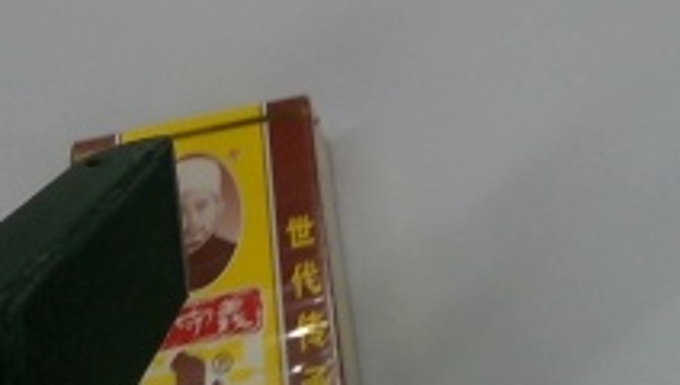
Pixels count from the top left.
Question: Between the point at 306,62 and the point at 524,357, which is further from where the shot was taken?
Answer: The point at 306,62

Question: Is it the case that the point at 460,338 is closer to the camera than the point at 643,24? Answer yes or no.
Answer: Yes

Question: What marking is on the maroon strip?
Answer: Yellow Chinese characters run down the maroon strip.

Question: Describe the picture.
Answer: A yellow and maroon box with a portrait and Chinese writing lies on a plain pale grey surface, partly hidden by a dark gripper finger at the left.

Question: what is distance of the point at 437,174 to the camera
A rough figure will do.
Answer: Approximately 179 millimeters

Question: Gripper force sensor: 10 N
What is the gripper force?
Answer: The gripper force reads 10 N.

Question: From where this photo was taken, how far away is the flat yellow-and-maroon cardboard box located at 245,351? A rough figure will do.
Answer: Approximately 146 millimeters

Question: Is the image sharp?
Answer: No, it is rather blurry and grainy.

